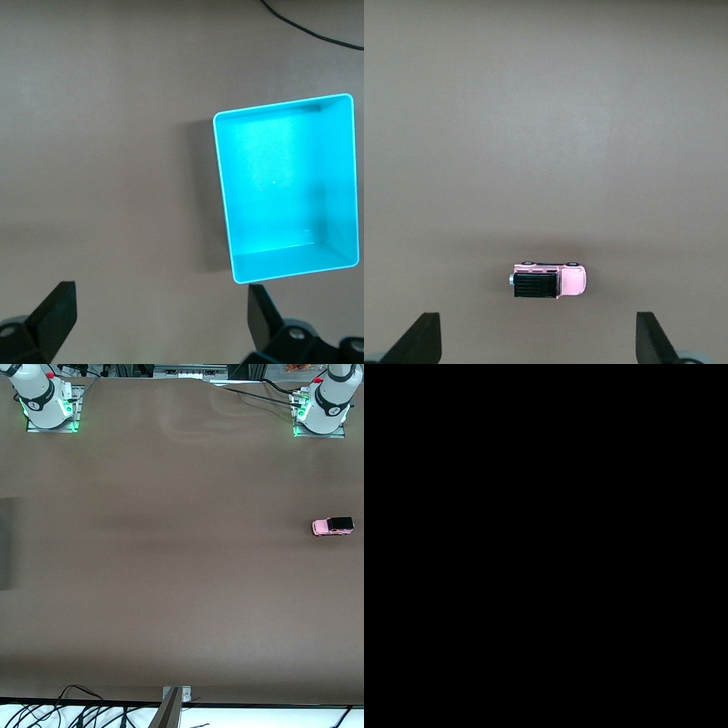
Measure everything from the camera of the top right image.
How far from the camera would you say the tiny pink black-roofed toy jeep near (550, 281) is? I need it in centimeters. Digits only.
54.2
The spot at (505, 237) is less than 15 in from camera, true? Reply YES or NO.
NO.
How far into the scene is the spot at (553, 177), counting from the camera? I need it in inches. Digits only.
23.1
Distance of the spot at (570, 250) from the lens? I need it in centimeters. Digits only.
59.2
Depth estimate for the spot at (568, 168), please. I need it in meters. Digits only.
0.584
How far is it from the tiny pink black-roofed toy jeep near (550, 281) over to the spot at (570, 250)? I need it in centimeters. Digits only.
7.4
